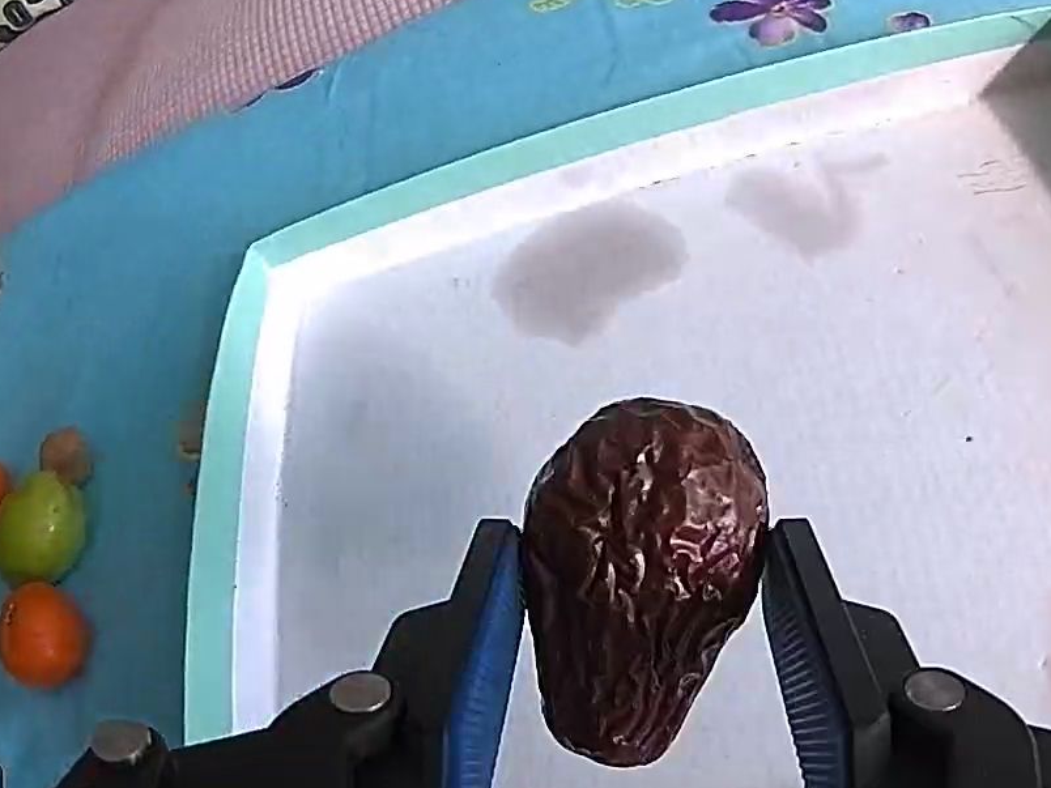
Operator: For the part of the white tray at <983, 354> to be deleted by the crop, which half of the frame should be trimmed off, right or left? Format: JSON
Robot: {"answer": "right"}
Operator: Turned upside down by a half turn, would the image show the white tray at <983, 354> in its right half? Format: JSON
Robot: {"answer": "no"}
